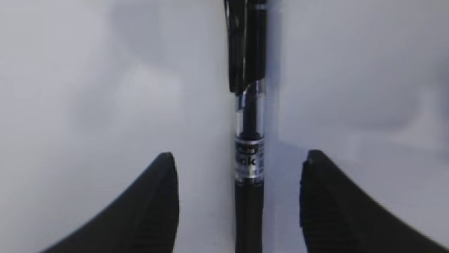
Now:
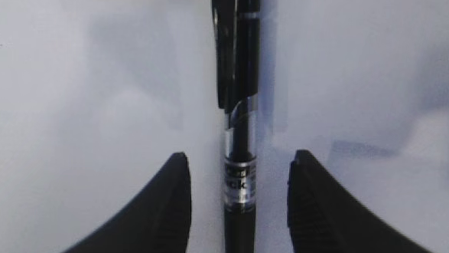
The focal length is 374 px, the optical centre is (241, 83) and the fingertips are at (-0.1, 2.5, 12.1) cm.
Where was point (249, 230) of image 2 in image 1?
[258, 203]
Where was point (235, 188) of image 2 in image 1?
[246, 164]
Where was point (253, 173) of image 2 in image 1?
[261, 151]
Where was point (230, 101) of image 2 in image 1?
[241, 84]
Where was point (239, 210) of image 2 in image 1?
[248, 184]
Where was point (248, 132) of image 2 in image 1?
[256, 113]
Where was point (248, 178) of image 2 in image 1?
[257, 155]
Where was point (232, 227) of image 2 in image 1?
[242, 200]
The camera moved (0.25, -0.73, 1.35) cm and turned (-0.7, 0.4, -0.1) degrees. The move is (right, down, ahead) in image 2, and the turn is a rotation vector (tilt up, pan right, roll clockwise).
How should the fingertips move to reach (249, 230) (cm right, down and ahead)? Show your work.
Match in image 1: (258, 203)
Lens distortion: small
Corrected for the turn = (258, 203) rotated by (0.7, -0.4, 0.1) degrees = (255, 198)
Parallax in y = 198 − 230 = -32 px
Pixels from centre = 198 − 83 = 115 px
Depth = (focal length × move down − pixels from centre × move ahead) ÷ parallax = (374 × (-0.73) − 115 × 1.35) ÷ (-32) = (-273.02 − 155.25) ÷ (-32) = -428.27 ÷ (-32) = 13.4 cm
Right of the camera = (x − centre x) × depth ÷ focal length = (249 − 241) × 13.4 ÷ 374 = 0.3 cm
Down from the camera = (y − centre y) × depth ÷ focal length = (230 − 83) × 13.4 ÷ 374 = 5.3 cm
From the fingertips = (right, down, depth) − fingertips = (0.3, 5.3, 13.4) − (-0.1, 2.5, 12.1) = (0.4, 2.8, 1.3) cm
Would closing now pinch that exact spot? no
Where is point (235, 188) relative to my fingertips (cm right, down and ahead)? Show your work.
Match in image 1: (246, 164)
Lens distortion: small
Corrected for the turn = (246, 164) rotated by (0.7, -0.4, 0.1) degrees = (243, 159)
Parallax in y = 159 − 188 = -29 px
Pixels from centre = 159 − 83 = 76 px
Depth = (focal length × move down − pixels from centre × move ahead) ÷ parallax = (374 × (-0.73) − 76 × 1.35) ÷ (-29) = (-273.02 − 102.6) ÷ (-29) = -375.62 ÷ (-29) = 13.0 cm
Right of the camera = (x − centre x) × depth ÷ focal length = (235 − 241) × 13.0 ÷ 374 = -0.2 cm
Down from the camera = (y − centre y) × depth ÷ focal length = (188 − 83) × 13.0 ÷ 374 = 3.6 cm
From the fingertips = (right, down, depth) − fingertips = (-0.2, 3.6, 13.0) − (-0.1, 2.5, 12.1) = (-0.1, 1.1, 0.9) cm
Would closing now pinch that exact spot? maybe
